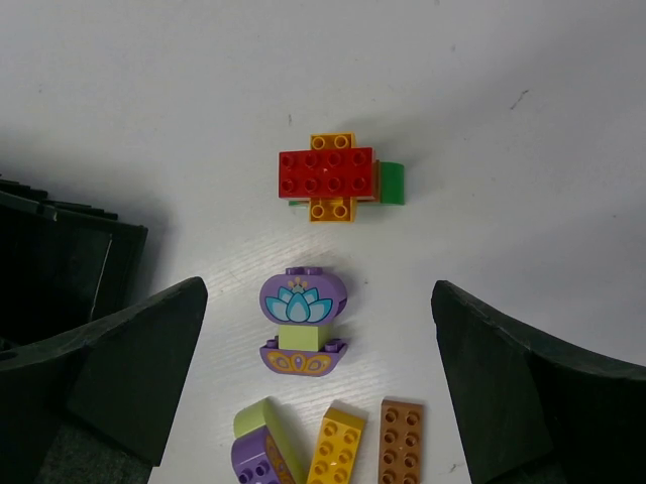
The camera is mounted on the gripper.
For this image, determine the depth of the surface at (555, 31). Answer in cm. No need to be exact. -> 29
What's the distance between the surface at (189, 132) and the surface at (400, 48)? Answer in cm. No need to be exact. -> 20
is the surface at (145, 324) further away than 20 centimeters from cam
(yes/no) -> no
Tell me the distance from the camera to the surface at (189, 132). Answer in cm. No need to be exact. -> 36
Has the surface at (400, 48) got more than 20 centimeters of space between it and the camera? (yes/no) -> yes
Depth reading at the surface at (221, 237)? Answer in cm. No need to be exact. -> 35
